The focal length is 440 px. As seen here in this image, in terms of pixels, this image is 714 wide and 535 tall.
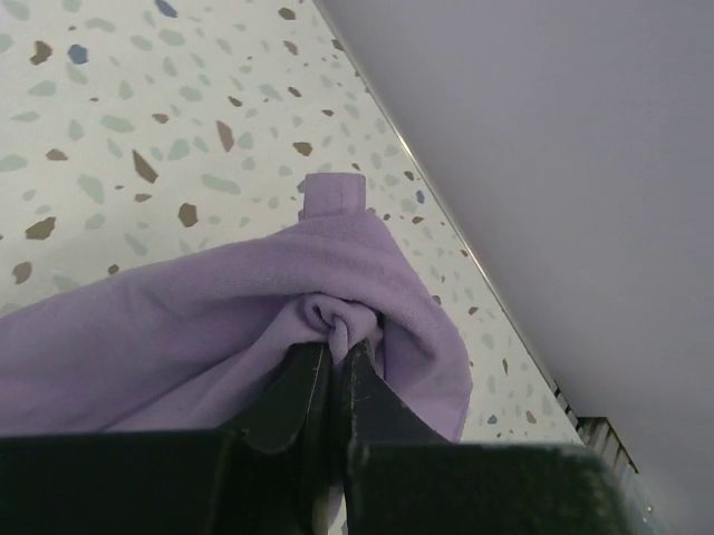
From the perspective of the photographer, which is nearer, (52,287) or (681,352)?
(52,287)

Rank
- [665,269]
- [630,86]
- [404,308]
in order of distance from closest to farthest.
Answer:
1. [404,308]
2. [630,86]
3. [665,269]

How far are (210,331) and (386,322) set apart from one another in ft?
0.194

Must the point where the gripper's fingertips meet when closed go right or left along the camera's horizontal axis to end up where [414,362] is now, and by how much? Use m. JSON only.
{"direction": "right", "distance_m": 0.024}

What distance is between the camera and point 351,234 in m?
0.143

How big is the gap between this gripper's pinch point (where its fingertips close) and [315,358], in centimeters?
3.3

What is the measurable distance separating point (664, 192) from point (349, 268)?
0.395m

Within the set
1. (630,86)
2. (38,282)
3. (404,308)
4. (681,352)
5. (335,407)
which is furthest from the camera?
(681,352)

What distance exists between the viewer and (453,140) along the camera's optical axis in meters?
0.501

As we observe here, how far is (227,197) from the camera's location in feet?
1.142

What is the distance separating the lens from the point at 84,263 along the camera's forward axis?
279 mm

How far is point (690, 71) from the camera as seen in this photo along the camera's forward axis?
346mm

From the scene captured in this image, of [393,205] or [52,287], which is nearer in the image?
[52,287]

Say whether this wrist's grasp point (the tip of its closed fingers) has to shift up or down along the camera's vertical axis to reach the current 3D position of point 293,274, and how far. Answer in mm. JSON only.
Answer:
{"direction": "up", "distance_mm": 23}

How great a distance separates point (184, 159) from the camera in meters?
0.335

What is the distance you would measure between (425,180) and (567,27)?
195mm

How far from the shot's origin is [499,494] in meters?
0.031

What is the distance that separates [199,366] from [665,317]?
0.489 metres

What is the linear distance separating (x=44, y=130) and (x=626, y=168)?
0.477 meters

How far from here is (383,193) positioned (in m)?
0.451

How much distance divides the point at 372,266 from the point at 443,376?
43mm

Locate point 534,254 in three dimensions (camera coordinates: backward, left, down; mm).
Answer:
(-512, -202, -19)

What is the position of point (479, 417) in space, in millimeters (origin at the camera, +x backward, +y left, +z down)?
(-453, -120, 153)

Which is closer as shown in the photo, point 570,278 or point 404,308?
point 404,308

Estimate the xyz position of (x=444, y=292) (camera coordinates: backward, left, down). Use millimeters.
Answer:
(-469, -86, 23)

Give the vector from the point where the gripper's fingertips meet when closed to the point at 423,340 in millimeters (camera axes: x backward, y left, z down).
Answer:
(15, -26, -3)

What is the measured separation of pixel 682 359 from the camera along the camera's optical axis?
471mm
